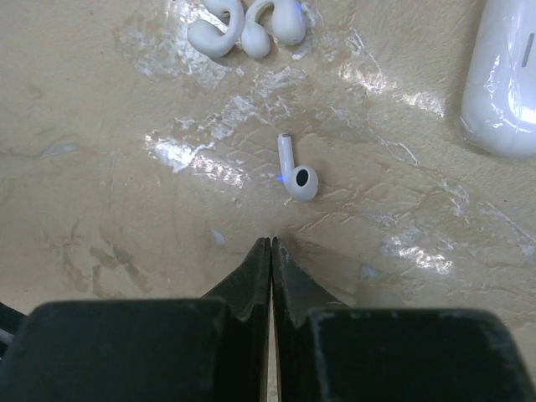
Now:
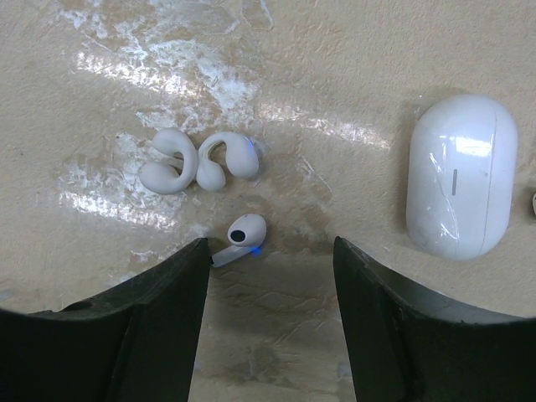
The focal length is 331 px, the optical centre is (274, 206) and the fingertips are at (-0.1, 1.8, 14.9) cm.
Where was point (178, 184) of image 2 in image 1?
[223, 42]
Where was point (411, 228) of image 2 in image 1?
[464, 114]
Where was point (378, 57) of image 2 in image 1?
out of view
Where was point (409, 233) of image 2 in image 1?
[462, 122]
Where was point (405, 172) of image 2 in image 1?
[471, 51]
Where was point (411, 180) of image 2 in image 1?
[475, 54]
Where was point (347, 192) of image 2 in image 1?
[399, 74]
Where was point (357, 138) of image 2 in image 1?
[419, 11]
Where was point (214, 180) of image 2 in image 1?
[258, 44]
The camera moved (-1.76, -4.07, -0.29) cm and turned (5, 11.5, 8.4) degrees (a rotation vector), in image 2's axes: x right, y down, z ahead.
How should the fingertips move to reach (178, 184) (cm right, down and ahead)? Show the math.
Match in image 1: (223, 42)
Lens distortion: small
Corrected for the turn = (223, 42) rotated by (-5, -11.5, -8.4) degrees = (133, 82)
Shift in y = 82 - 184 = -102 px
Pixels from centre = 82 - 206 = -124 px
Depth = (focal length * move down - pixels from centre * move ahead) / shift = (331 * (-4.07) - (-124) * (-0.29)) / (-102) = (-1347.17 - 35.96) / (-102) = -1383.13 / (-102) = 13.6 cm
Right of the camera = (x - centre x) * depth / focal length = (178 - 274) * 13.6 / 331 = -3.9 cm
Down from the camera = (y - centre y) * depth / focal length = (184 - 206) * 13.6 / 331 = -0.9 cm
From the fingertips = (right, down, depth) - fingertips = (-3.9, -0.9, 13.6) - (-0.1, 1.8, 14.9) = (-3.8, -2.7, -1.3) cm
Would the fingertips close on that exact spot? no
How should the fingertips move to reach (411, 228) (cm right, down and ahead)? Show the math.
Match in image 1: (464, 114)
Lens distortion: small
Corrected for the turn = (464, 114) rotated by (-5, -11.5, -8.4) degrees = (370, 131)
Shift in y = 131 - 228 = -97 px
Pixels from centre = 131 - 206 = -75 px
Depth = (focal length * move down - pixels from centre * move ahead) / shift = (331 * (-4.07) - (-75) * (-0.29)) / (-97) = (-1347.17 - 21.75) / (-97) = -1368.92 / (-97) = 14.1 cm
Right of the camera = (x - centre x) * depth / focal length = (411 - 274) * 14.1 / 331 = 5.8 cm
Down from the camera = (y - centre y) * depth / focal length = (228 - 206) * 14.1 / 331 = 0.9 cm
From the fingertips = (right, down, depth) - fingertips = (5.8, 0.9, 14.1) - (-0.1, 1.8, 14.9) = (5.9, -0.9, -0.8) cm
Would the fingertips close on that exact spot? no
